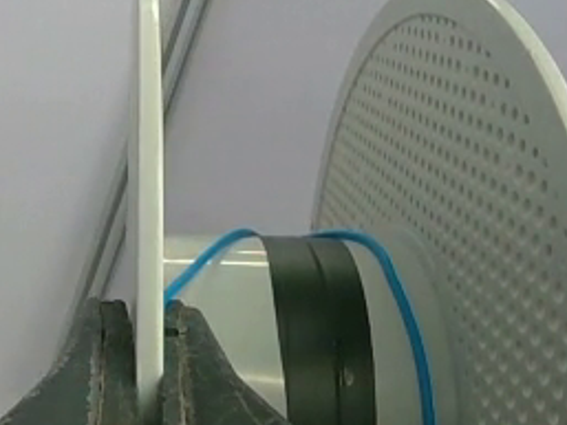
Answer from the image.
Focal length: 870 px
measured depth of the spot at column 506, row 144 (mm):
148
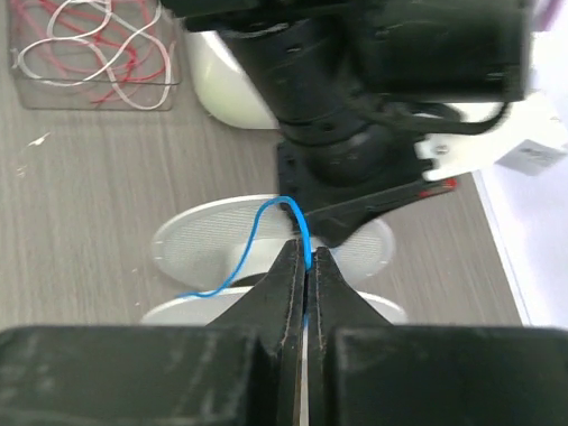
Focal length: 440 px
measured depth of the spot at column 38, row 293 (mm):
432
